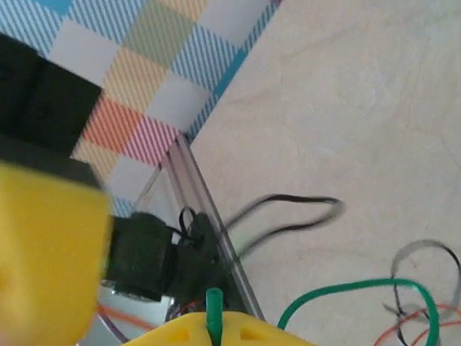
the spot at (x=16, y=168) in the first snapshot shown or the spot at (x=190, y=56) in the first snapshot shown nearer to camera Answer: spot at (x=16, y=168) in the first snapshot shown
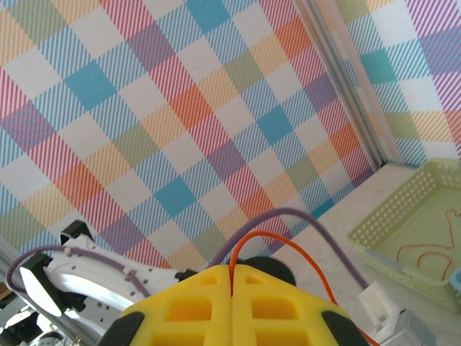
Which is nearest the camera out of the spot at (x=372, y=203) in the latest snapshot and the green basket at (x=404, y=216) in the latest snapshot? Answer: green basket at (x=404, y=216) in the latest snapshot
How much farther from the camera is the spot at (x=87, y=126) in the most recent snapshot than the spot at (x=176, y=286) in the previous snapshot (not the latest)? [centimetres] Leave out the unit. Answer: 22.9
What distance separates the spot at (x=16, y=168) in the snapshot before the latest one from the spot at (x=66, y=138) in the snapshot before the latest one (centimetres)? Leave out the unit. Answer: 6.3
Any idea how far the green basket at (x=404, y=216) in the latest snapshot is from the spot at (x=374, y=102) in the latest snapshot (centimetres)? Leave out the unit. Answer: 34.3
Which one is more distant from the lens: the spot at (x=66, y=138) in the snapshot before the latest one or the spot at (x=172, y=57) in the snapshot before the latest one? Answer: spot at (x=172, y=57) in the snapshot before the latest one
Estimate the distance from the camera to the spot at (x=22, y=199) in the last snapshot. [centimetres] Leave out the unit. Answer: 68.6
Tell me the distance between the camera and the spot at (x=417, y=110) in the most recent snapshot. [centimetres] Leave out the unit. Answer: 69.2
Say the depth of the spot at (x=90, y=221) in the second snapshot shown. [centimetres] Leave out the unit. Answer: 73.5
